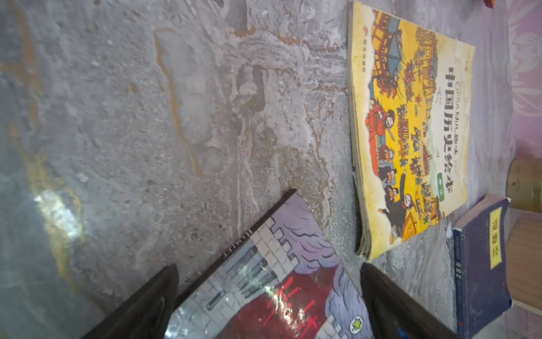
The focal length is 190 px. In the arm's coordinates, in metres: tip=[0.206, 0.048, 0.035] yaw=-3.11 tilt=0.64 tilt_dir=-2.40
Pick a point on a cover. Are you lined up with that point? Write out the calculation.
Cover: at (277, 288)
Going straight down, the gripper lands at: (250, 252)
Offset right in the picture ≈ 0.018 m
Offset up in the picture ≈ -0.027 m
Picture right, in the arm's axes = (cos(yaw), sin(yaw)) = (cos(-3.11), sin(-3.11)) = (-1.000, -0.032)
Picture up, in the arm's axes = (-sin(yaw), cos(yaw)) = (0.032, -1.000)
Move = offset right * picture right + offset up * picture up = 0.018 * (-1.000, -0.032) + (-0.027) * (0.032, -1.000) = (-0.019, 0.026) m
Goal = tip + move = (0.206, 0.048) + (-0.019, 0.026) = (0.187, 0.074) m
Distance to move = sqrt((-0.019)^2 + 0.026^2) = 0.032 m
Lined up (within 0.02 m)? 0.032 >= 0.02, so no
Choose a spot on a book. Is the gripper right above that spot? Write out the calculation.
Book: at (411, 66)
Going straight down, the gripper lands at: (250, 252)
Offset right in the picture ≈ 0.170 m
Offset up in the picture ≈ 0.135 m
Picture right, in the arm's axes = (cos(yaw), sin(yaw)) = (cos(-3.11), sin(-3.11)) = (-1.000, -0.032)
Picture up, in the arm's axes = (-sin(yaw), cos(yaw)) = (0.032, -1.000)
Move = offset right * picture right + offset up * picture up = 0.170 * (-1.000, -0.032) + 0.135 * (0.032, -1.000) = (-0.166, -0.140) m
Goal = tip + move = (0.206, 0.048) + (-0.166, -0.140) = (0.040, -0.092) m
Distance to move = sqrt((-0.166)^2 + (-0.140)^2) = 0.217 m
Lined up (within 0.02 m)? 0.217 >= 0.02, so no
